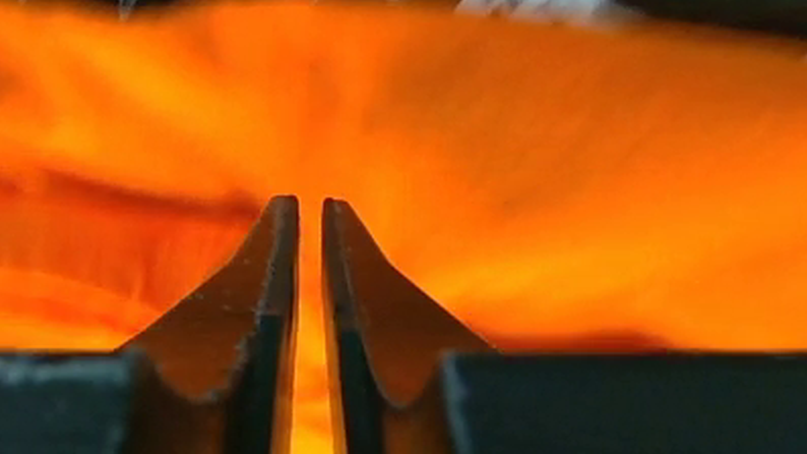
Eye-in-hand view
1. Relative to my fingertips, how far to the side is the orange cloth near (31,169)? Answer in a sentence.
I need to move sideways to line up with the orange cloth near (31,169), and the move is 6.8 centimetres to the left.
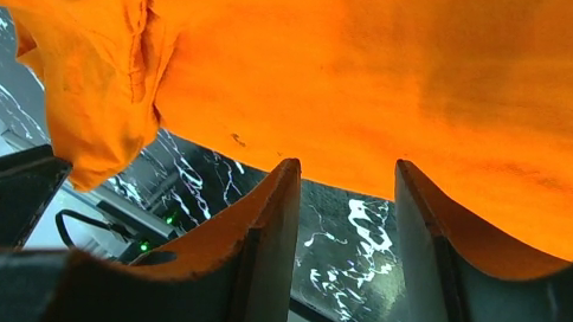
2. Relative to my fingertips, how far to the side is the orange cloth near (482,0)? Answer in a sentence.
I need to move sideways to line up with the orange cloth near (482,0), and the move is 3.5 centimetres to the right.
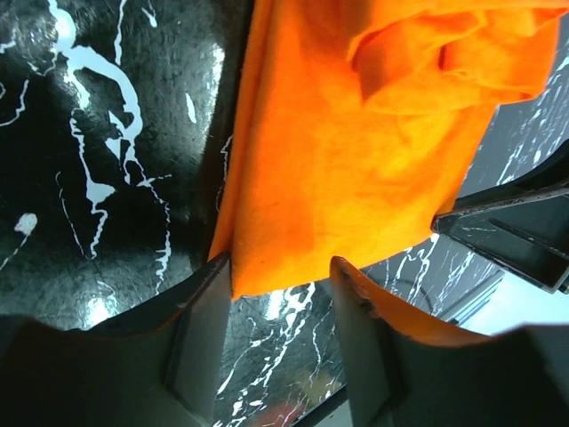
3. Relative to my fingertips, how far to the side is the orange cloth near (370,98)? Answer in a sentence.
I need to move sideways to line up with the orange cloth near (370,98), and the move is 2.7 centimetres to the right.
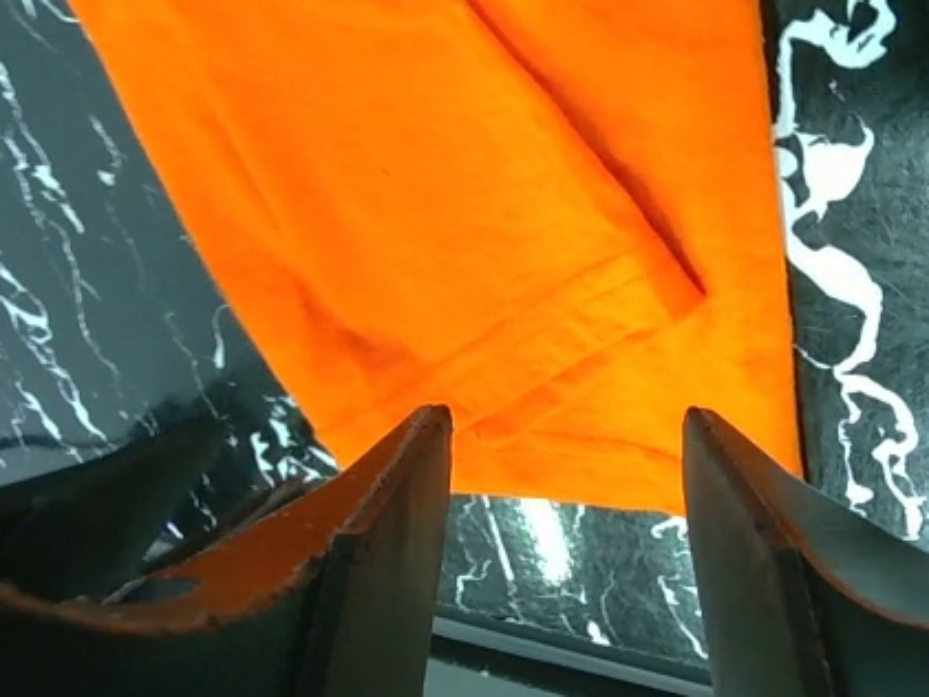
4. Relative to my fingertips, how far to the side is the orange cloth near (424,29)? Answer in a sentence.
I need to move sideways to line up with the orange cloth near (424,29), and the move is 3.1 centimetres to the left.
